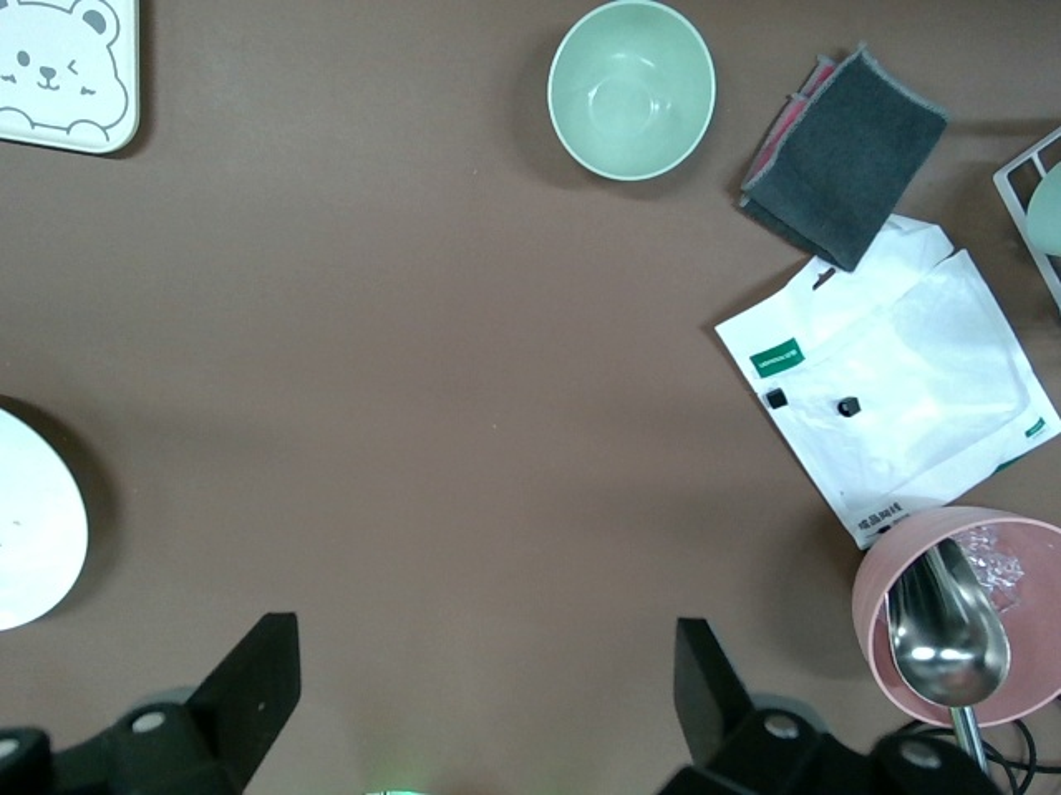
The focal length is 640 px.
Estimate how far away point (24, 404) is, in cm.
55.1
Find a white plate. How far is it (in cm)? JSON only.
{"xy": [42, 505], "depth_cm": 56.6}
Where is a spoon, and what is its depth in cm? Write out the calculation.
Position in the image: (945, 625)
Edge pixels: (909, 686), (1004, 633)
Size in the image = √((1004 − 909)² + (686 − 633)²) = 109 px
Actual size ≈ 9.3 cm
Depth = focal length × actual size ÷ size in the image = 640 × 9.3 ÷ 109 = 54.6 cm
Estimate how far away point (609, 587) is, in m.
0.61
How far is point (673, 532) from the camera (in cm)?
59.5
